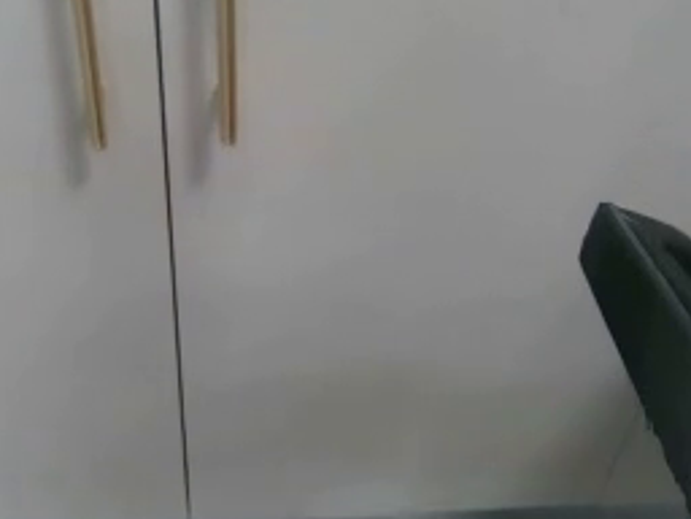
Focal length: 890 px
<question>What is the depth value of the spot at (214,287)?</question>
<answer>68.3 centimetres</answer>
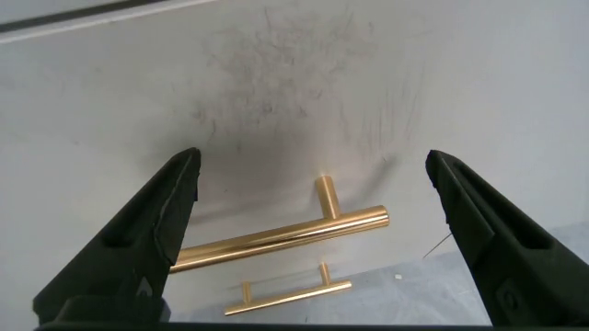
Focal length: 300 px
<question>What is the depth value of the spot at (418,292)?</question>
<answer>57.4 centimetres</answer>
